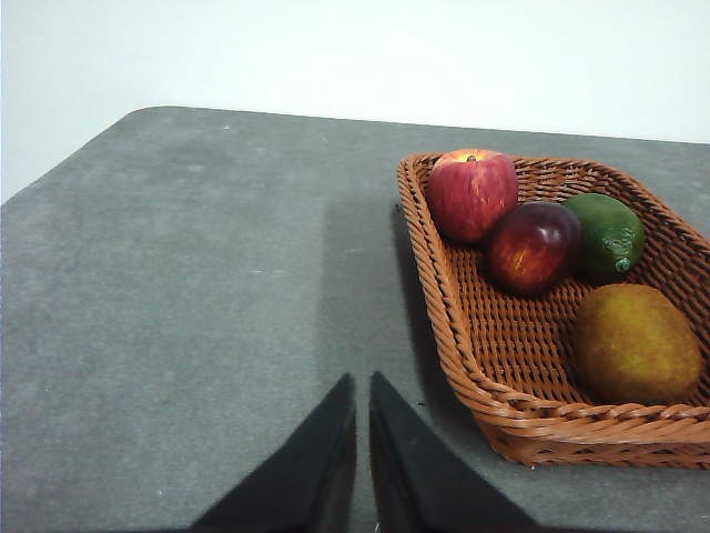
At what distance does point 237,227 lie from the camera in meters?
0.422

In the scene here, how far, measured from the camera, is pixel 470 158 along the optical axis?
1.248ft

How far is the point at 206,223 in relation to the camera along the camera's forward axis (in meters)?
0.424

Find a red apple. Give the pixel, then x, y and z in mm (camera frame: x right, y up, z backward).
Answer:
(472, 194), at (79, 52, -365)

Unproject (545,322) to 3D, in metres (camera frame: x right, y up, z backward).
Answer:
(0.118, -0.036, -0.327)

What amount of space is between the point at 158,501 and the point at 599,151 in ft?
2.144

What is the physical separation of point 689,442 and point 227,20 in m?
0.648

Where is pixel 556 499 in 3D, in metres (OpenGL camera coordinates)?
(0.088, -0.106, -0.231)

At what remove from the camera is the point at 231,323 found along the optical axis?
12.52 inches

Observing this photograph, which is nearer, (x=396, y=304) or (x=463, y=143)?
(x=396, y=304)

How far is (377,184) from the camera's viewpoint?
0.520 meters

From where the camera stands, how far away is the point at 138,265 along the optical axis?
0.363 metres

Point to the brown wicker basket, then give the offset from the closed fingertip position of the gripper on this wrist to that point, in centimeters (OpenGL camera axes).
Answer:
(465,333), offset (4.5, -0.1, -10.6)

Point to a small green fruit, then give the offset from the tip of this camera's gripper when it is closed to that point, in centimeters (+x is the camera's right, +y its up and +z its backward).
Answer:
(606, 235), offset (16.3, 5.1, -22.0)

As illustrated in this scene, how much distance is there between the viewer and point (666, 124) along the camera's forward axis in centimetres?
72.5

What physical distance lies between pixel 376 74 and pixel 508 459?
1.828 feet

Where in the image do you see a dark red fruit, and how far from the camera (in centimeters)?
[529,248], 32.2 centimeters

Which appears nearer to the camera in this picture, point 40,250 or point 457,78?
point 40,250

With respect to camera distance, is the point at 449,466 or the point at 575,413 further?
the point at 575,413

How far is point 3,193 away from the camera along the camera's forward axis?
2.415ft

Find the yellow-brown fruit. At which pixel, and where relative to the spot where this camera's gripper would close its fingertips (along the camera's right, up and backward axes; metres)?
[636, 344], offset (0.133, -0.009, -0.126)

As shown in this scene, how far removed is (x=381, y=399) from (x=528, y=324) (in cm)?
24.2
